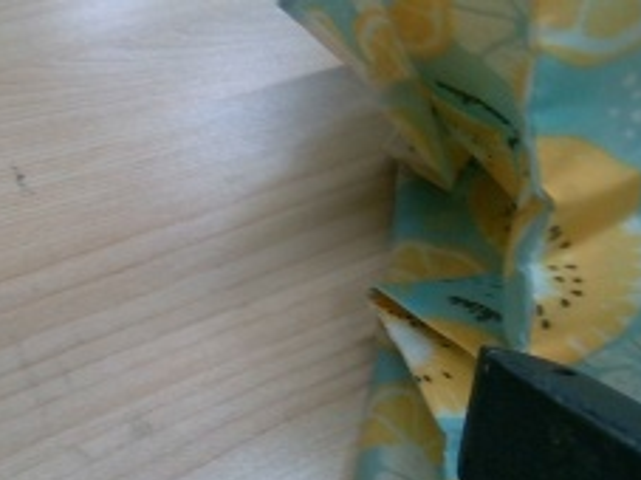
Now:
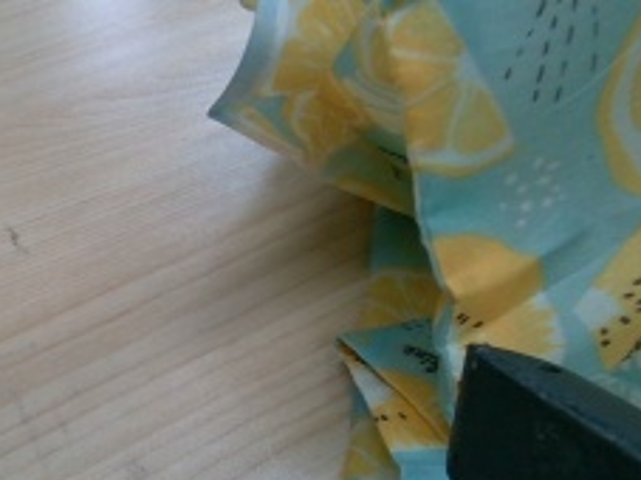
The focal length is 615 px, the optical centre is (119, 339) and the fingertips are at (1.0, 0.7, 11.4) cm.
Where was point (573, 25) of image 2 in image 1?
out of view
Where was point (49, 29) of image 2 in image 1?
out of view
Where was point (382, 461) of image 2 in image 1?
[409, 431]
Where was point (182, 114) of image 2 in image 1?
[201, 72]
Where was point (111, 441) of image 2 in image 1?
[115, 394]
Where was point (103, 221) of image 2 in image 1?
[114, 170]
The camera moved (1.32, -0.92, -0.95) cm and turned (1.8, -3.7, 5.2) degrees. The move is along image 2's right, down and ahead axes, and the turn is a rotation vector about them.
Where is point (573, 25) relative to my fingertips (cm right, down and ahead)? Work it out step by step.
In image 1: out of view, so can't triangulate
Depth by eye ≈ 12.7 cm
Right of the camera ≈ 9.5 cm
Down from the camera ≈ -6.6 cm
From the fingertips = (right, down, depth) − fingertips = (9.5, -6.6, 12.7) − (1.0, 0.7, 11.4) = (8.5, -7.3, 1.3) cm
Is that point where the fingertips would close? no
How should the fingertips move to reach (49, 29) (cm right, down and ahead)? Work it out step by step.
In image 1: out of view, so can't triangulate
Depth by eye ≈ 31.3 cm
Right of the camera = (x − centre x) × depth / focal length = (49 − 119) × 31.3 / 615 = -3.6 cm
Down from the camera = (y − centre y) × depth / focal length = (29 − 339) × 31.3 / 615 = -15.8 cm
From the fingertips = (right, down, depth) − fingertips = (-3.6, -15.8, 31.3) − (1.0, 0.7, 11.4) = (-4.6, -16.5, 19.9) cm
Is that point where the fingertips would close? no
